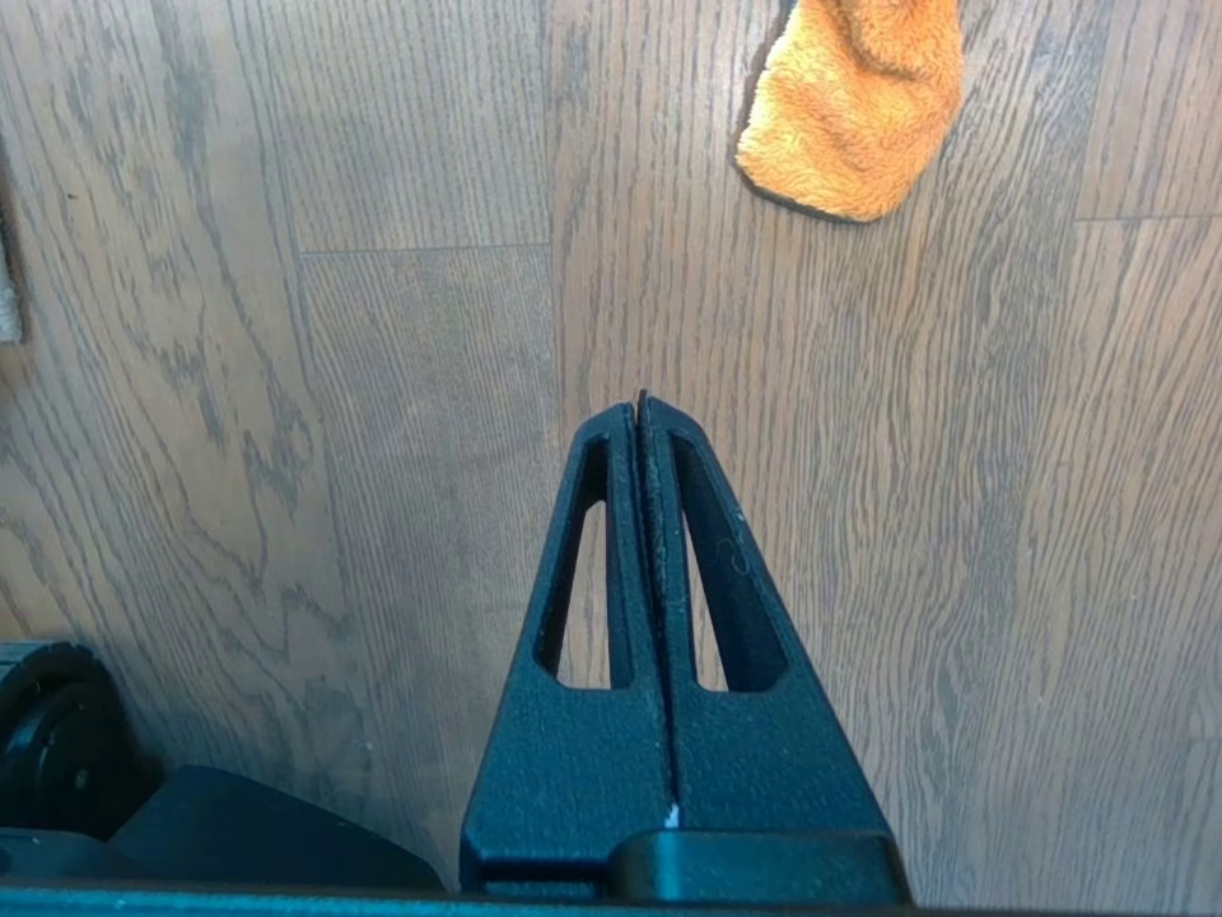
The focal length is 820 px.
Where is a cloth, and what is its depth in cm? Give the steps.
Position in the image: (858, 91)
Edges: (765, 68), (949, 126)
Span in the image = √((949 − 765)² + (126 − 68)²) = 193 px
Real span ≈ 8.3 cm
Distance from the camera = focal length × real span ÷ span in the image = 820 × 8.3 ÷ 193 = 35.3 cm
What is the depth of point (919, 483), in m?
0.443
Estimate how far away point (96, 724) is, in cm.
47.4
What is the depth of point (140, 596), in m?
0.478
